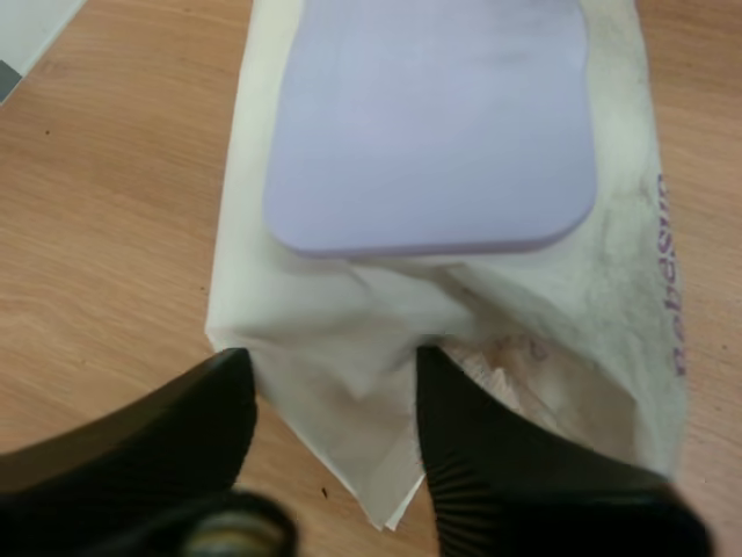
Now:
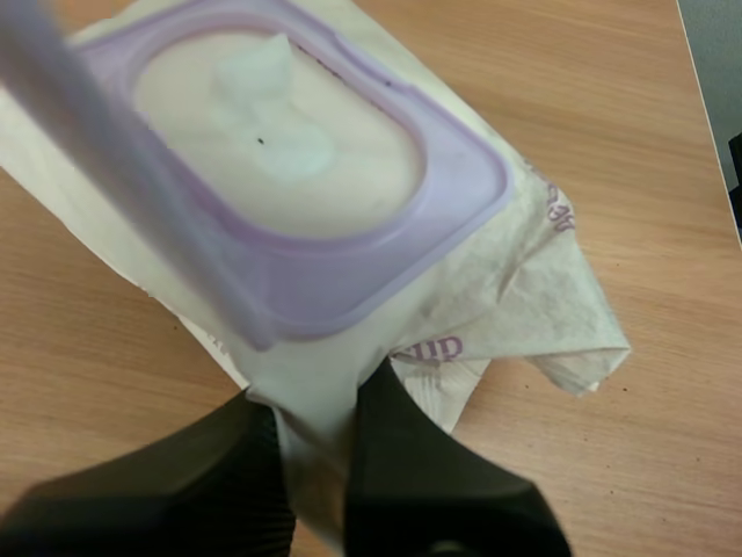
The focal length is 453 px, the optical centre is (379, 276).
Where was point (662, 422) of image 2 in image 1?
out of view
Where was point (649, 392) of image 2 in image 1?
out of view
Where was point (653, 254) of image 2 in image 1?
out of view
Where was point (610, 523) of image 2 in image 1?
out of view
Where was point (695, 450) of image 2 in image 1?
out of view
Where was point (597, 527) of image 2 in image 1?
out of view
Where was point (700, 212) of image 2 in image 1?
out of view
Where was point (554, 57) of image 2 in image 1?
out of view
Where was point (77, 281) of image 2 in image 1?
hidden
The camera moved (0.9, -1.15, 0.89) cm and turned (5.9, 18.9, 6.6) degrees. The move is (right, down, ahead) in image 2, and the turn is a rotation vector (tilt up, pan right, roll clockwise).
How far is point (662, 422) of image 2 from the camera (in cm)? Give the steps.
In image 1: out of view, so can't triangulate
Depth by eye ≈ 17.5 cm
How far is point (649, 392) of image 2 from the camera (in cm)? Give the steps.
In image 1: out of view, so can't triangulate
Depth by eye ≈ 18.0 cm
